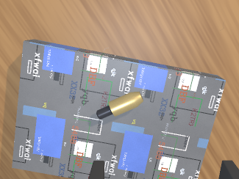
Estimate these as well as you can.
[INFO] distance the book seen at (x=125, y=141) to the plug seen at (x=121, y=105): 4 centimetres
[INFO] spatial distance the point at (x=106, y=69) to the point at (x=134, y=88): 3 centimetres
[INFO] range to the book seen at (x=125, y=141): 27 centimetres
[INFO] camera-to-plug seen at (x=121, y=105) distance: 25 centimetres
